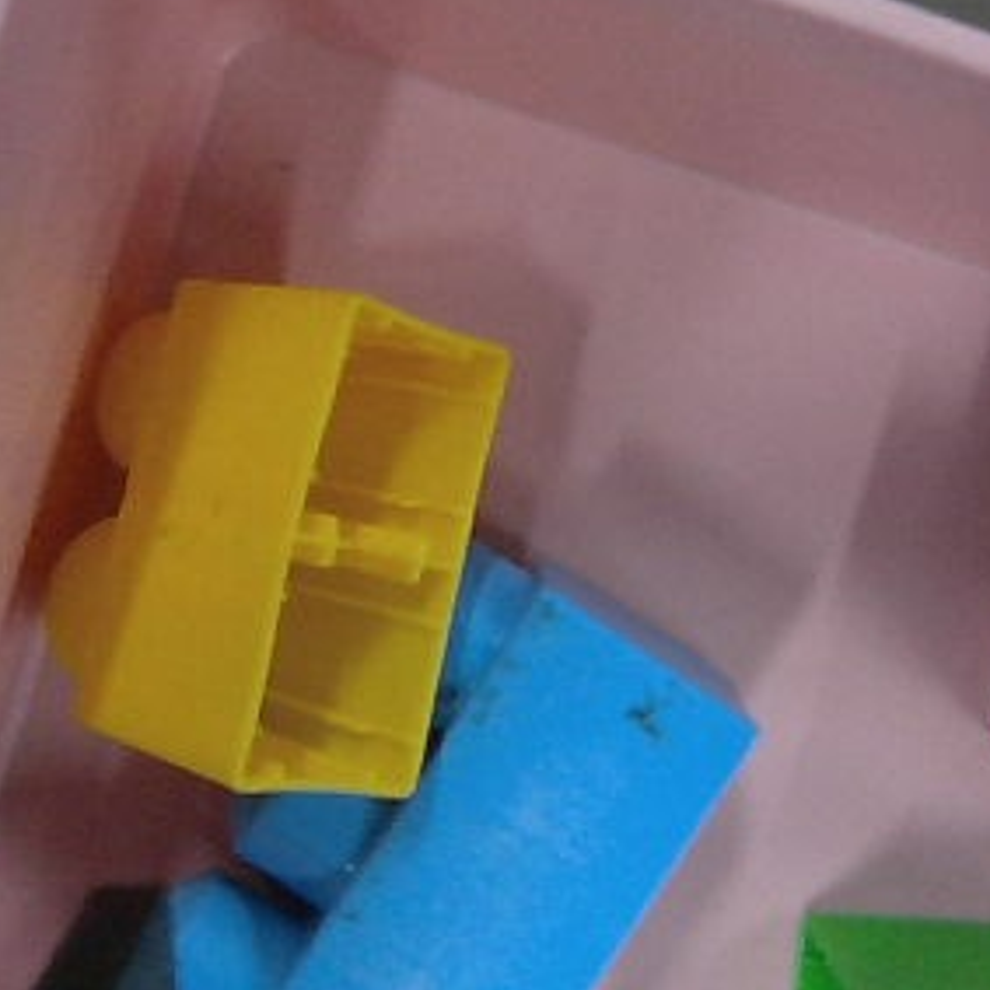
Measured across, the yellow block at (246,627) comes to five centimetres.
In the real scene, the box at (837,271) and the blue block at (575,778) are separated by nine centimetres, point to point.
